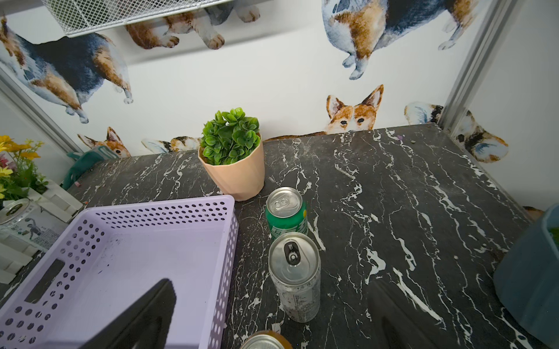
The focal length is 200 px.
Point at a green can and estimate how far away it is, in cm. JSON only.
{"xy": [286, 206], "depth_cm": 28.9}
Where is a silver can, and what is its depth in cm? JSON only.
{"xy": [293, 258], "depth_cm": 20.5}
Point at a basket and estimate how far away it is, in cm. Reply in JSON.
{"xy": [123, 246], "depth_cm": 43.6}
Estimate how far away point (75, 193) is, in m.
0.610
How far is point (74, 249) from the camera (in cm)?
39.8
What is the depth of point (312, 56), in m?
0.479
